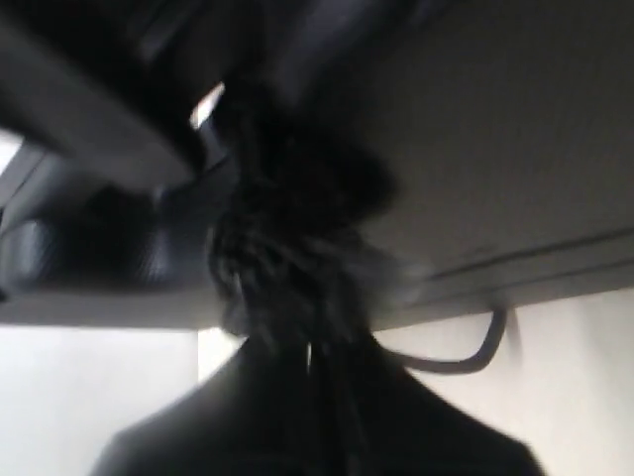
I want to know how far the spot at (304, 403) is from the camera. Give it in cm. About 7 centimetres from the camera.
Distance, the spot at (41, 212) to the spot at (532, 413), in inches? They're about 9 inches apart.
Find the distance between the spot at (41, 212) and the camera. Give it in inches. Around 6 inches.
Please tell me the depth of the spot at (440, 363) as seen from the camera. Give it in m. Close to 0.26 metres.
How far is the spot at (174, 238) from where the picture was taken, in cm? It's roughly 15 centimetres from the lens.
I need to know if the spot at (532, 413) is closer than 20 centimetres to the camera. no
